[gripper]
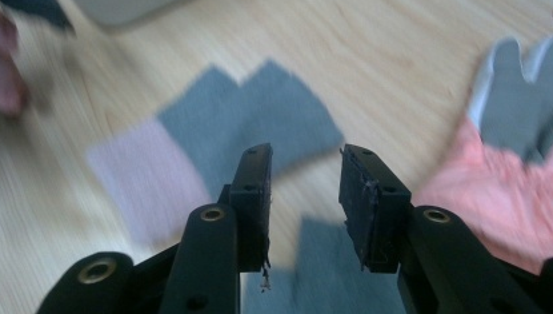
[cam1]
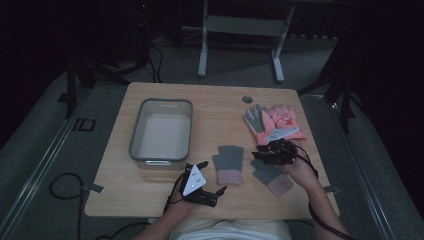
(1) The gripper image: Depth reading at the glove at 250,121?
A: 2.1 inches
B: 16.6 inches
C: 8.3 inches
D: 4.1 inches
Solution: C
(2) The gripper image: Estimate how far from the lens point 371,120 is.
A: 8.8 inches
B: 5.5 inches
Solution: A
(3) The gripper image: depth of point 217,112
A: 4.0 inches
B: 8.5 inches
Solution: B
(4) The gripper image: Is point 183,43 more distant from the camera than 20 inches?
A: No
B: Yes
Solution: A
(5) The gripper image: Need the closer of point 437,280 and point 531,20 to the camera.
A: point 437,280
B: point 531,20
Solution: A
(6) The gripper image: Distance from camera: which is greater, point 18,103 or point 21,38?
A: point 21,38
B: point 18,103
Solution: A
